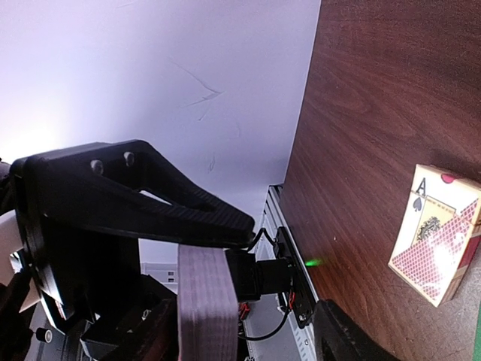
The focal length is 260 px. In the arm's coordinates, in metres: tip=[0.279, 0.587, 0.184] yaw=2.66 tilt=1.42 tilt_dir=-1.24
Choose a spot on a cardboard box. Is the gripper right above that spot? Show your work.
Cardboard box: at (440, 232)
Spot straight below the gripper: (459, 271)
Error right in the image ≈ -0.013 m
Error up in the image ≈ 0.029 m
Image right, in the arm's axes = (cos(yaw), sin(yaw)) = (cos(2.66), sin(2.66)) = (-0.886, 0.463)
Image up, in the arm's axes = (-sin(yaw), cos(yaw)) = (-0.463, -0.886)
Move = error right * image right + error up * image up = -0.013 * (-0.886, 0.463) + 0.029 * (-0.463, -0.886) = (-0.002, -0.032) m
New position = tip + move = (0.279, 0.587) + (-0.002, -0.032) = (0.277, 0.555) m
Distance to move = sqrt((-0.002)^2 + (-0.032)^2) = 0.032 m
Lined up (within 0.02 m)? 0.032 >= 0.02, so no
